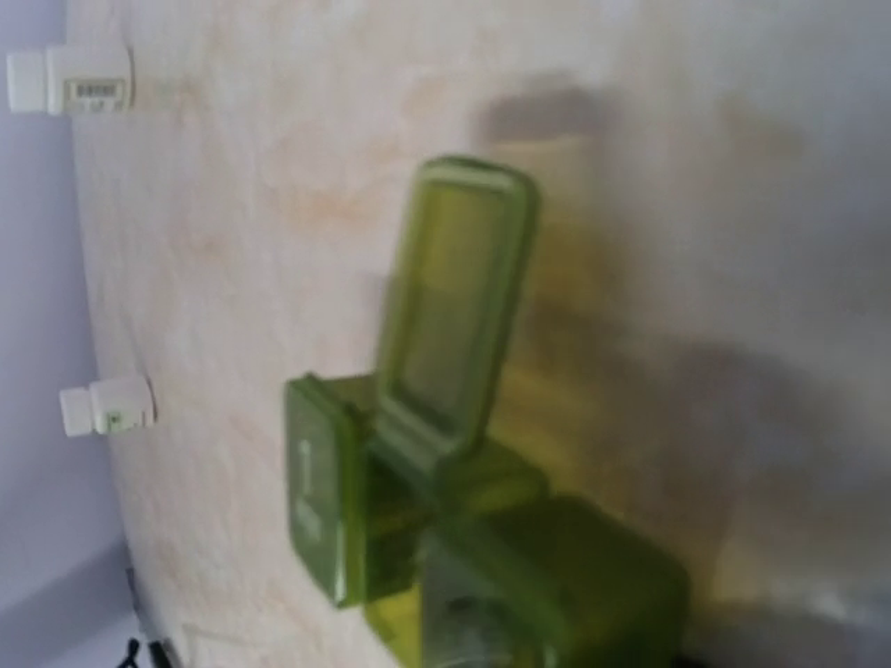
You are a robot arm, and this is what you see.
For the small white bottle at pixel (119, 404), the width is 1 inch.
